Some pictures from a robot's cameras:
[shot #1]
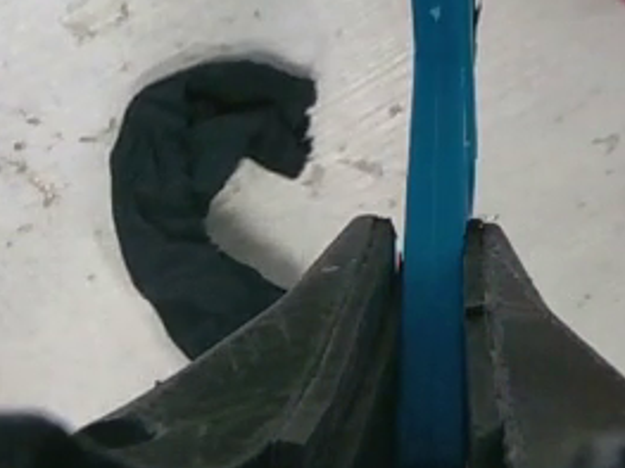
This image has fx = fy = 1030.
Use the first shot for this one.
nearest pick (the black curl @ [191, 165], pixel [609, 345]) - the black curl @ [191, 165]
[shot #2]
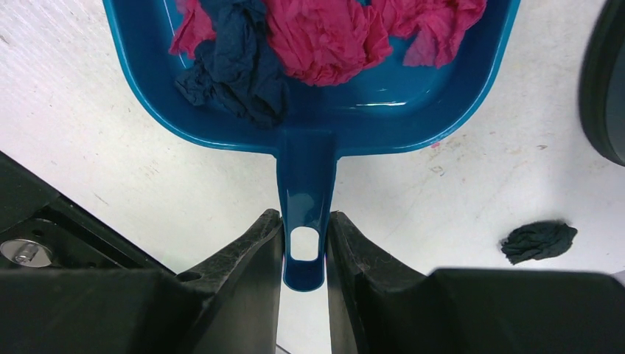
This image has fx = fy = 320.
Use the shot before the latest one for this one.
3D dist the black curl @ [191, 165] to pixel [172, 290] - 1.7in
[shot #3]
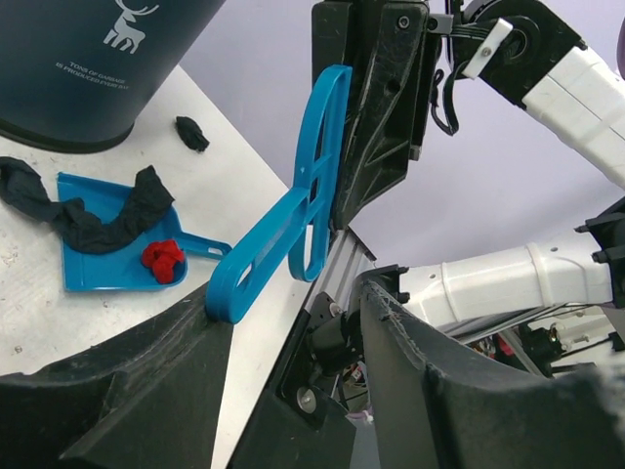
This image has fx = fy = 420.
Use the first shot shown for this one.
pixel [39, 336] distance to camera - 13.9in
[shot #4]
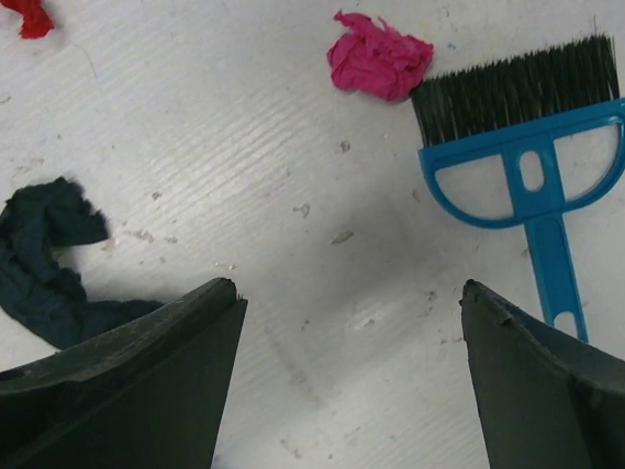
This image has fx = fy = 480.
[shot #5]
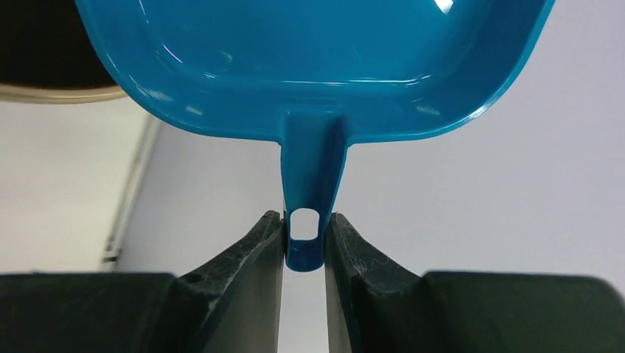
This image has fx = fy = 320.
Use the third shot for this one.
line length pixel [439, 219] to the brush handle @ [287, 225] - 24.6in
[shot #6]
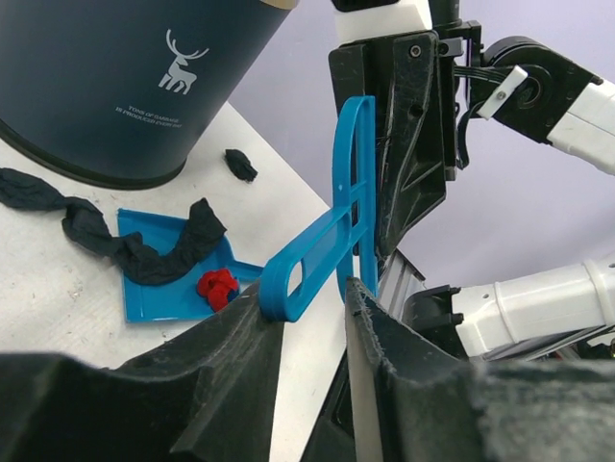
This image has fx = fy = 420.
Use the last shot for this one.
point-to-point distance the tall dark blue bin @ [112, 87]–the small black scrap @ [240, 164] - 9.9in
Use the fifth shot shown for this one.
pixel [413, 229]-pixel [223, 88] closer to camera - pixel [223, 88]
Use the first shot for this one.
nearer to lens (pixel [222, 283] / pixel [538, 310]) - pixel [538, 310]
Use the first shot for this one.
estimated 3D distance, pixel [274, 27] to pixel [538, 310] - 8.6in
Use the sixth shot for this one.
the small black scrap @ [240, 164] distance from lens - 23.4in
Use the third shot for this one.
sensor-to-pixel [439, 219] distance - 29.0in
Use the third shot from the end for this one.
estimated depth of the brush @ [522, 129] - 8.9in
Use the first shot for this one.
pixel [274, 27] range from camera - 12.2in
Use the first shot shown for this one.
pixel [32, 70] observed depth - 12.4in
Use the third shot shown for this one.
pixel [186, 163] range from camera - 21.9in
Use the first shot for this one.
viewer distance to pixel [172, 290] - 13.1in
